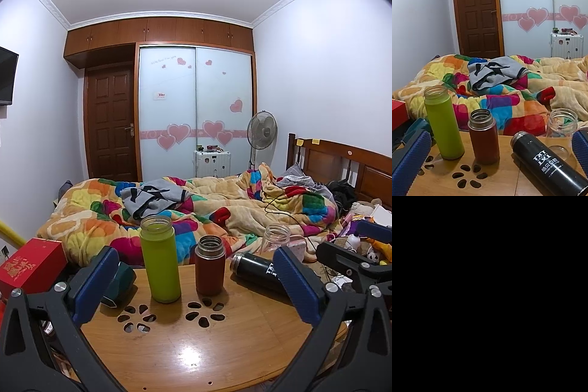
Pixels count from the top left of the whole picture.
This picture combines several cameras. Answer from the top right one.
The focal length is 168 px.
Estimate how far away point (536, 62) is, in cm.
127.6
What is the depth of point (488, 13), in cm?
270.0
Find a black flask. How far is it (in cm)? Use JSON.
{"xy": [551, 171], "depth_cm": 26.7}
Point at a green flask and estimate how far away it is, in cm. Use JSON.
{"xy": [444, 124], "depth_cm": 34.6}
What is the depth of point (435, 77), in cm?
107.2
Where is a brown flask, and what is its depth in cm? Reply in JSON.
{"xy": [483, 137], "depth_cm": 33.2}
